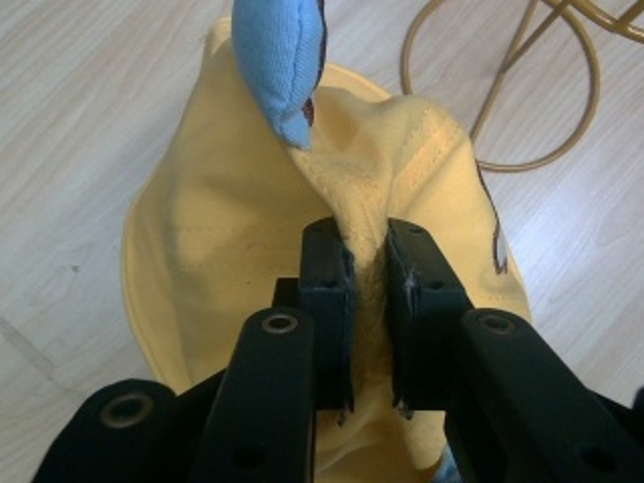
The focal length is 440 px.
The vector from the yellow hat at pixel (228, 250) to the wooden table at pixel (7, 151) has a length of 28 centimeters.
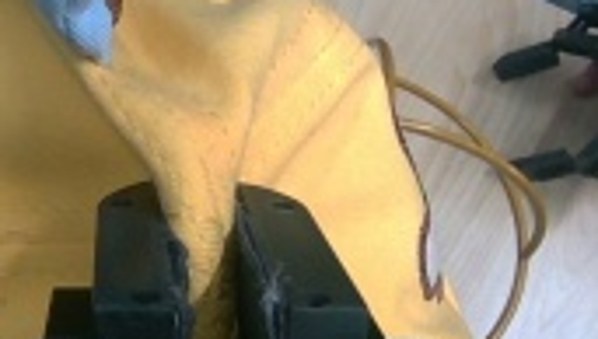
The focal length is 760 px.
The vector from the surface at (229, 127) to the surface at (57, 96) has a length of 4 centimeters.
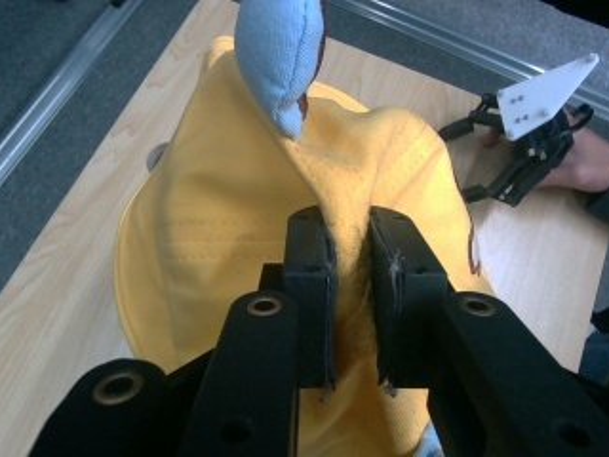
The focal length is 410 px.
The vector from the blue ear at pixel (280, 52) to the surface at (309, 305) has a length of 6 centimeters.
